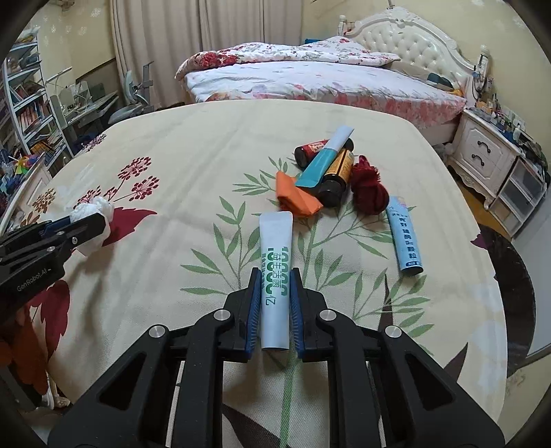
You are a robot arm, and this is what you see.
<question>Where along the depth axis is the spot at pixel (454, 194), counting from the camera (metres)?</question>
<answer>About 0.184 m from the camera.</answer>
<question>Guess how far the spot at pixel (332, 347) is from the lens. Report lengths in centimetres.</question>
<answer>6.1 cm.</answer>
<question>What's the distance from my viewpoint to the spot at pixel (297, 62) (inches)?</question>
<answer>37.9 in.</answer>
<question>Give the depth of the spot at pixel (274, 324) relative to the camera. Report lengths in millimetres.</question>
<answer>About 99 mm from the camera.</answer>
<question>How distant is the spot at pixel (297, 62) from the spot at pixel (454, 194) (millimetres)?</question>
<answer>Around 1180 mm, point to point.</answer>
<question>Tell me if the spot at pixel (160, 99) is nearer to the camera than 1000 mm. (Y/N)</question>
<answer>N</answer>
